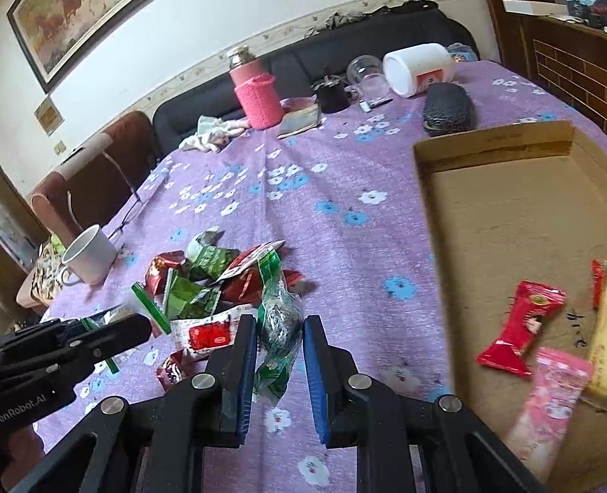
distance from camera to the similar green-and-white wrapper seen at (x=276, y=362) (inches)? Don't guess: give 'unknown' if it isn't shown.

About 4.4 inches

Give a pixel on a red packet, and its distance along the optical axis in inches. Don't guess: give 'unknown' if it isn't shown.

(x=520, y=328), 5.2 inches

